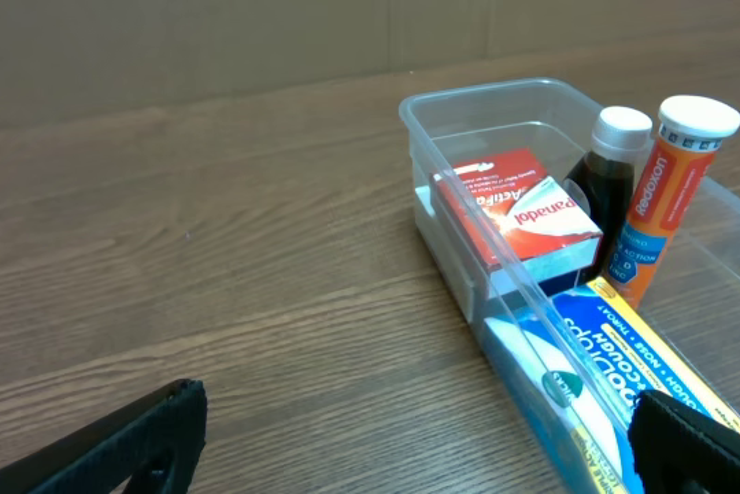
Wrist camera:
Is the white cap located at x=624, y=124 positioned to the left or right of the gripper in this frame? Return JSON. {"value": "right"}
From what the wrist cam shows, up or down to be dead-on the white cap located at x=624, y=124? Return JSON. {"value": "up"}
What's the camera's distance to the white cap located at x=624, y=124 in cm? Return JSON. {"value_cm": 24.7}
